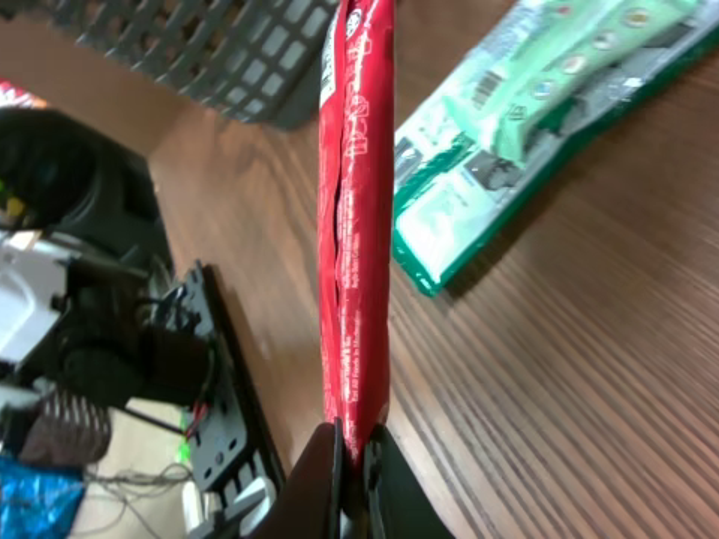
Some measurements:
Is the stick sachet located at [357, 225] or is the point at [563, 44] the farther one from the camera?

The point at [563, 44]

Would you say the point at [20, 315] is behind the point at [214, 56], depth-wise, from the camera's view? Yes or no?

No

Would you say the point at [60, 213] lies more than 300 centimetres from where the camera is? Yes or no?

No

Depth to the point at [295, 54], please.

46.3 centimetres

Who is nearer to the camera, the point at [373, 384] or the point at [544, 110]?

The point at [373, 384]

